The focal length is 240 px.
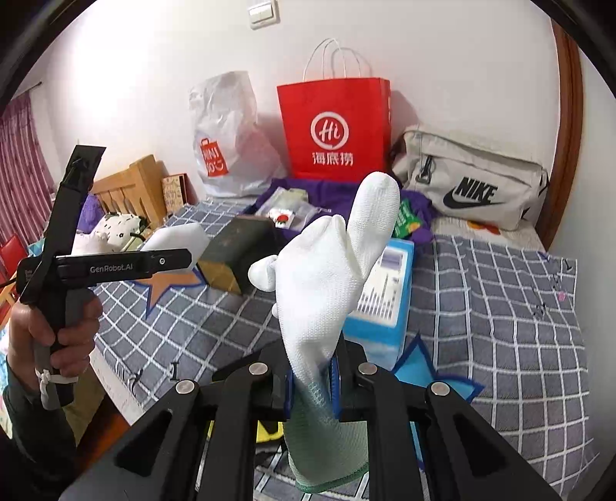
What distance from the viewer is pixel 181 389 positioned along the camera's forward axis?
2.39 inches

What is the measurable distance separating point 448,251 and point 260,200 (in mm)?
382

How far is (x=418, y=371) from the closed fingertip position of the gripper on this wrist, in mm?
167

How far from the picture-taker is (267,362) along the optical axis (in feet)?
0.265

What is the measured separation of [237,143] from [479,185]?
1.710 feet

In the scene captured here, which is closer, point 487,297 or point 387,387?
point 387,387

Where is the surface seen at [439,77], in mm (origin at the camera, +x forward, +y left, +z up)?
(364, -294, 429)

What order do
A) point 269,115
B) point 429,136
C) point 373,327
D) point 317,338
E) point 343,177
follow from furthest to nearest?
point 269,115 → point 343,177 → point 429,136 → point 373,327 → point 317,338

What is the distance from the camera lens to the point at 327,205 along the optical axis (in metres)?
0.494

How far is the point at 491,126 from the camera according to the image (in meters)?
0.381

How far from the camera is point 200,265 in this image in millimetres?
328

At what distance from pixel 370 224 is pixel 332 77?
577mm

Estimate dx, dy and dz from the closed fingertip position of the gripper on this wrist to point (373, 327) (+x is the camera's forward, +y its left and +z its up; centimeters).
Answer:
(8.4, -5.6, -2.5)

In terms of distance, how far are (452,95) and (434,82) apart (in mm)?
52

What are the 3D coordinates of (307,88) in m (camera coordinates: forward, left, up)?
(0.403, 0.012, 0.365)

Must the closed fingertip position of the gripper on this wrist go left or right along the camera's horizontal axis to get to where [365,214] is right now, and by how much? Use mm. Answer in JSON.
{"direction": "right", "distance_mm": 21}

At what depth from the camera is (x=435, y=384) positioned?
0.212 feet

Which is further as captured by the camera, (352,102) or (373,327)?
(352,102)

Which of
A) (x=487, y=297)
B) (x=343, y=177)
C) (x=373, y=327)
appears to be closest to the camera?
(x=373, y=327)

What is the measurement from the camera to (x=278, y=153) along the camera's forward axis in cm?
61.7

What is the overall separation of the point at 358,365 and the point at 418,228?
33.7 centimetres

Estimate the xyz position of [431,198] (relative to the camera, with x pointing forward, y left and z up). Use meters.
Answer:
(0.439, -0.246, 0.133)

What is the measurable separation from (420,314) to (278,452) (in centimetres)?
23.2

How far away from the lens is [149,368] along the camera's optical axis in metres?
0.242

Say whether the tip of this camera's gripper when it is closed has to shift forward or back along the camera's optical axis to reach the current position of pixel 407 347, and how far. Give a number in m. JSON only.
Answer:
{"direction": "forward", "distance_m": 0.118}

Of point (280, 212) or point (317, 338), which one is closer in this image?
point (317, 338)

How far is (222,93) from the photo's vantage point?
1.287 feet
